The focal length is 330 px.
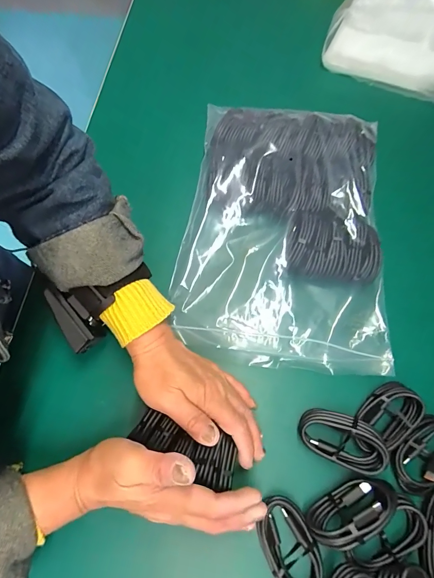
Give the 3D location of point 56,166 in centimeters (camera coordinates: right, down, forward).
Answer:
(-12.1, -9.3, 24.9)

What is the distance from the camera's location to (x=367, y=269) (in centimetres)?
35.4

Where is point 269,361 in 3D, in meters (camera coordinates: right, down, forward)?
(0.055, 0.077, 0.346)

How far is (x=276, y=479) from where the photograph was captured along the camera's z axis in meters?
0.31

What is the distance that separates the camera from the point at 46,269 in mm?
273

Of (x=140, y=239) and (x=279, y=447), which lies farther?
(x=279, y=447)

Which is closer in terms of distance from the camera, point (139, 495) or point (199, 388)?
point (139, 495)

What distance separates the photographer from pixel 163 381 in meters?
0.27

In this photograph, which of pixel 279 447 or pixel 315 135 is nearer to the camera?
pixel 279 447

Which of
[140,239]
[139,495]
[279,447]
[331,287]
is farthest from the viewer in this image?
[331,287]

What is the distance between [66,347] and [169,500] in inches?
7.47

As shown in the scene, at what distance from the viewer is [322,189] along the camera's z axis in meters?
0.38

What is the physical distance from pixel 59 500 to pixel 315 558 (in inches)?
8.22

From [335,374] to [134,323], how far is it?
0.21 meters

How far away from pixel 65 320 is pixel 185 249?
0.14 meters

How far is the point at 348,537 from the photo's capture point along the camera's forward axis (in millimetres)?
260

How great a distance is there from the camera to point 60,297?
310 mm

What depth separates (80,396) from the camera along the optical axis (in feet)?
1.11

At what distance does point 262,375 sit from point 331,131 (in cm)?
31.5

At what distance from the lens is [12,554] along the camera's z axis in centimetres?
22.2

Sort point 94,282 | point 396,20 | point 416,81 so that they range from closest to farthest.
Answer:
point 94,282
point 416,81
point 396,20

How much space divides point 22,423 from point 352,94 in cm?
66.2

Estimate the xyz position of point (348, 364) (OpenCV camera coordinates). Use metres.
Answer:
(0.134, 0.078, 0.334)
